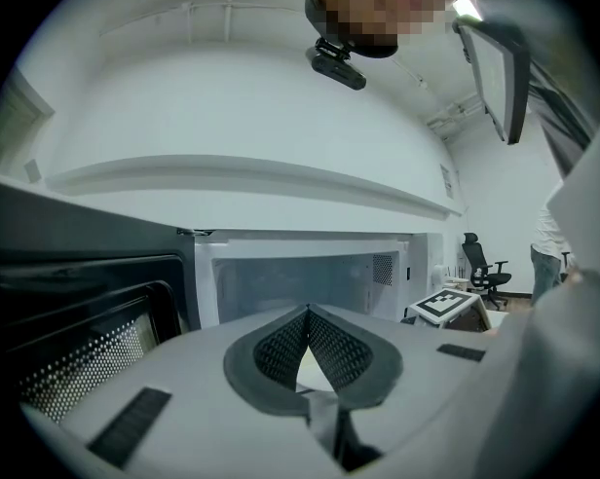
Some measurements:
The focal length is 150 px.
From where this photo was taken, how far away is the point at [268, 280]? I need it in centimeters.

42.0 centimeters, roughly.

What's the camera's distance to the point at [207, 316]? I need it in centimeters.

The depth is 13.6 centimeters.

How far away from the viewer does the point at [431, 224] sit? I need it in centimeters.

Somewhere near 149.6 centimeters.

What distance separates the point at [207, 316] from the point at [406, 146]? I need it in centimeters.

~202.5 centimeters

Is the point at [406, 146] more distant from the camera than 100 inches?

no

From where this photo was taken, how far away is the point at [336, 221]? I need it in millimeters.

Roughly 1054 millimeters from the viewpoint.

